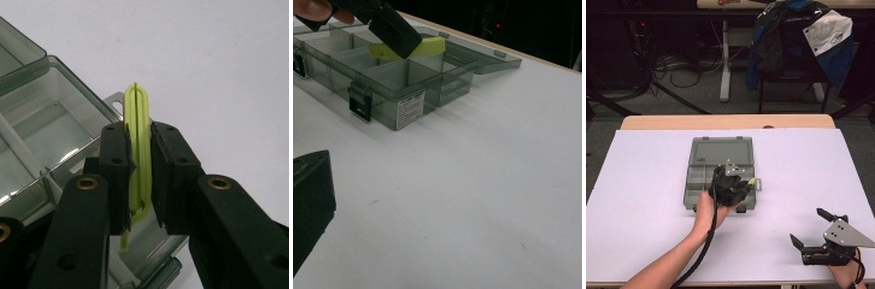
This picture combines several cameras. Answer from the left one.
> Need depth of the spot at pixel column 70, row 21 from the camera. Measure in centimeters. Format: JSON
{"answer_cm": 23.7}
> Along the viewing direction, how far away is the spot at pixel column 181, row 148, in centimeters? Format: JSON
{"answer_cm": 8.7}
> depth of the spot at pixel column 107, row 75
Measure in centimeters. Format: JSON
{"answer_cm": 21.1}
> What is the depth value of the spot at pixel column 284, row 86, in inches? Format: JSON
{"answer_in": 9.7}
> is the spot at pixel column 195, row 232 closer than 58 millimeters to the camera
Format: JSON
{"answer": false}
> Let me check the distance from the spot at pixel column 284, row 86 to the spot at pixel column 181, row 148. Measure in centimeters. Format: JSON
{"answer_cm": 20.3}
